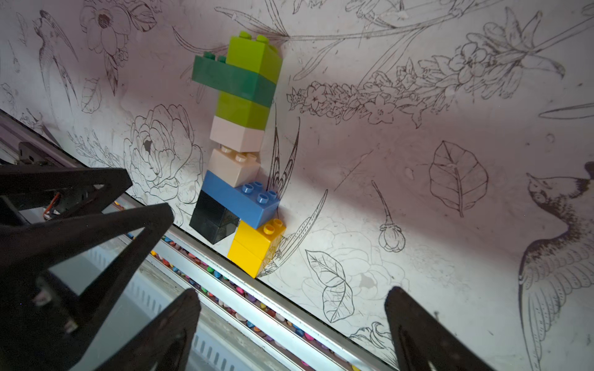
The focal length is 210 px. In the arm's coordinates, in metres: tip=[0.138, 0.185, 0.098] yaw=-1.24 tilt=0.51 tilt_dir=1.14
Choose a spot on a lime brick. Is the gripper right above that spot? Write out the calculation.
Lime brick: at (254, 56)
Spot straight below the gripper: (334, 231)
Gap right in the image ≈ -0.056 m
Gap up in the image ≈ 0.129 m
Image right, in the arm's axes = (cos(yaw), sin(yaw)) = (cos(-1.24), sin(-1.24)) = (0.325, -0.946)
Image up, in the arm's axes = (-sin(yaw), cos(yaw)) = (0.946, 0.325)
Move = gap right * image right + gap up * image up = -0.056 * (0.325, -0.946) + 0.129 * (0.946, 0.325) = (0.104, 0.095) m
Target = tip + move = (0.138, 0.185) + (0.104, 0.095) = (0.242, 0.280) m
Distance to move = sqrt(0.104^2 + 0.095^2) = 0.141 m
Lined up (within 0.02 m)? 0.141 >= 0.02, so no
